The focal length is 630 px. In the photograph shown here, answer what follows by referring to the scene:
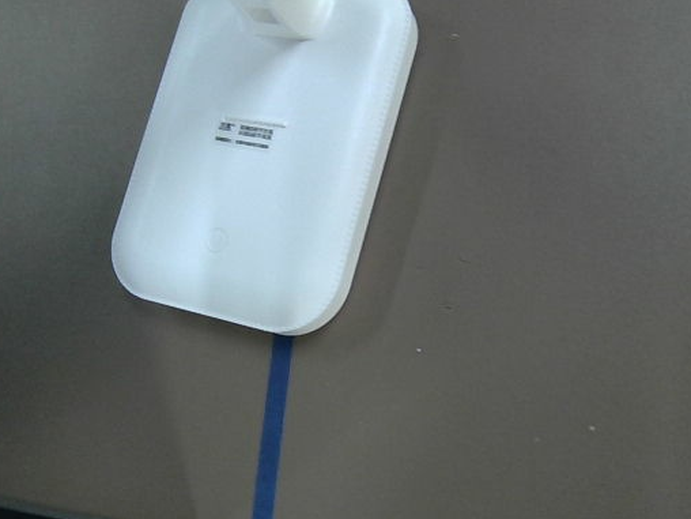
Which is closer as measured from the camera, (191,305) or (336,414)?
(336,414)

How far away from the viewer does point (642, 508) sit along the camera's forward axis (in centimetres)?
23.6

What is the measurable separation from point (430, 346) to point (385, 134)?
100 mm

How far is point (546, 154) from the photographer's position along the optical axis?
0.893 ft

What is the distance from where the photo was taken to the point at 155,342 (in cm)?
31.4

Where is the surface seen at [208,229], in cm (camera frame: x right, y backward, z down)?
(-6.5, -30.5, -1.4)

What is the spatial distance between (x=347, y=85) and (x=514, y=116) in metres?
0.078

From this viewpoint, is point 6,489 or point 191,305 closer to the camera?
point 191,305

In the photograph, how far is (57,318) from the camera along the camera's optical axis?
33.2cm

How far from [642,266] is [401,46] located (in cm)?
14.5

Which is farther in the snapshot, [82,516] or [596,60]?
[82,516]

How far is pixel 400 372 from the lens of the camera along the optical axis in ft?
0.885

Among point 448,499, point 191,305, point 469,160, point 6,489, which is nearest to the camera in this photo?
point 448,499

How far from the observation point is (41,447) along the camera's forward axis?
1.054 ft

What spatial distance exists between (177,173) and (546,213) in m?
0.179

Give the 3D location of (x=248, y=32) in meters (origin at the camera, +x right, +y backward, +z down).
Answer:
(-0.048, -0.318, -0.113)

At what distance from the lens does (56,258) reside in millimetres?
339

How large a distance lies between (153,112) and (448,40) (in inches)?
6.06

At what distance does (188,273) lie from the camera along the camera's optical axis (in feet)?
1.005

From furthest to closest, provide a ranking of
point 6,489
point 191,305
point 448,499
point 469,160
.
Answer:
point 6,489
point 191,305
point 469,160
point 448,499

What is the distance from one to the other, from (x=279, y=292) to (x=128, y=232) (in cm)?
9.2

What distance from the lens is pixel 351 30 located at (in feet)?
0.985

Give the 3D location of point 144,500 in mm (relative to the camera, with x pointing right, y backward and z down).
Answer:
(-95, -297, 114)
